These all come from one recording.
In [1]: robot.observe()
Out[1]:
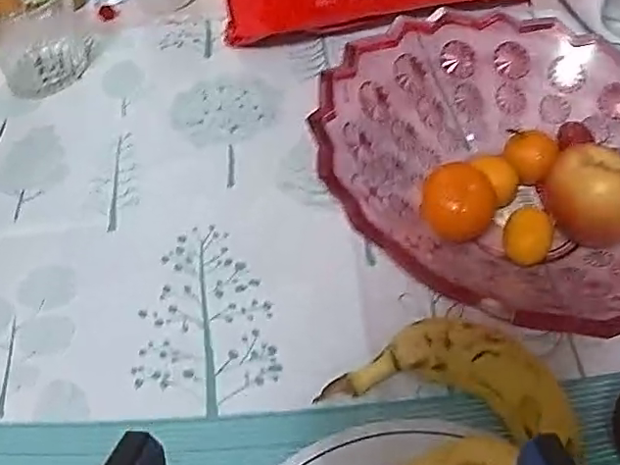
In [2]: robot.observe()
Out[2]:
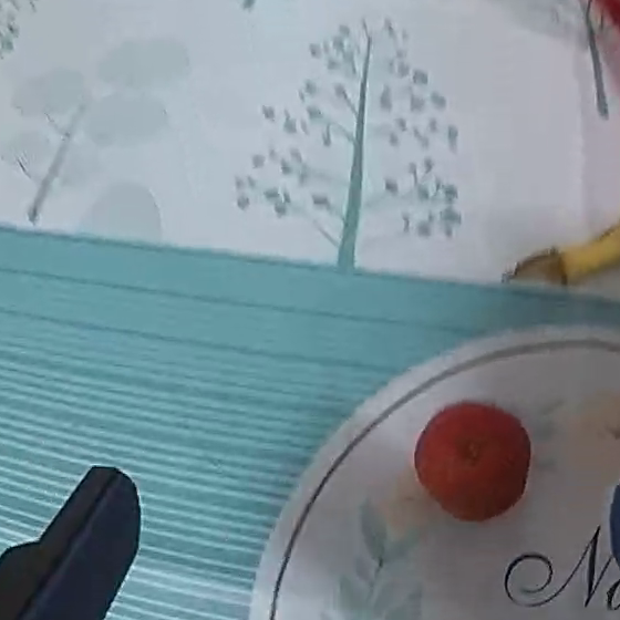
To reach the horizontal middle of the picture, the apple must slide left.
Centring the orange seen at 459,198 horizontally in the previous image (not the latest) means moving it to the left.
